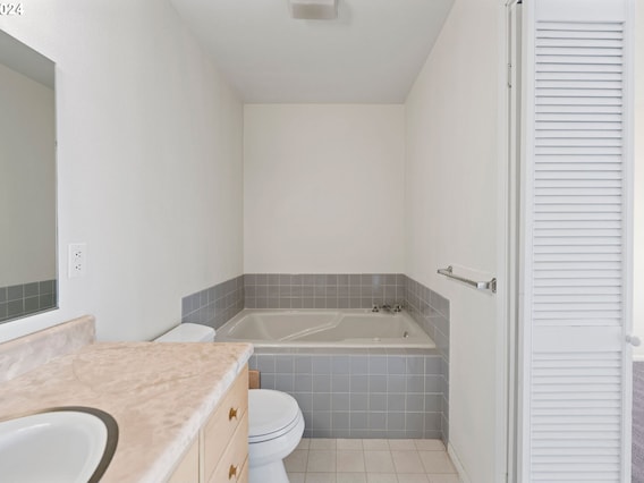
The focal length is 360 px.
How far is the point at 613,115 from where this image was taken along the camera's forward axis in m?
1.17

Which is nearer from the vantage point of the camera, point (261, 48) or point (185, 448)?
point (185, 448)

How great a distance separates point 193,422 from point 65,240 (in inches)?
32.5

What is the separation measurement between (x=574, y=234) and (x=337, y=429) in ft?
5.74

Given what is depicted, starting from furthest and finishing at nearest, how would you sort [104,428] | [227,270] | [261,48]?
[227,270], [261,48], [104,428]

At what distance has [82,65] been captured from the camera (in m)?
1.29

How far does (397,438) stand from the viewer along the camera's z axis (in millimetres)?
2231

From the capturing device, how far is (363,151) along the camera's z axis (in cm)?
341

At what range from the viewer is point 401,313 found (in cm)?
315

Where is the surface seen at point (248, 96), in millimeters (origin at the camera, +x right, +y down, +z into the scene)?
(-645, -1282, 3268)

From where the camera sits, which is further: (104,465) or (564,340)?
(564,340)

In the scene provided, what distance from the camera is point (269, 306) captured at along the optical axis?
3.42m

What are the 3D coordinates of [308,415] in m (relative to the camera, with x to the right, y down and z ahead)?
(-0.08, 1.07, 2.25)

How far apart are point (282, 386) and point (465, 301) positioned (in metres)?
1.21

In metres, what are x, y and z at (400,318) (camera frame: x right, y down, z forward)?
(0.68, 0.66, 3.10)

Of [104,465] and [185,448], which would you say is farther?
[185,448]

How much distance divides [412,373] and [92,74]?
2158 mm

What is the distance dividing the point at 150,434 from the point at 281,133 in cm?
310

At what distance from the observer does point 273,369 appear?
2261mm

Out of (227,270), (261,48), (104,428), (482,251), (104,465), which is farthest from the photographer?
(227,270)

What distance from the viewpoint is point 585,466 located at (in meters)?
1.19

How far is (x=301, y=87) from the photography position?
305cm

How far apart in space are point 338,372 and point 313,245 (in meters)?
1.44
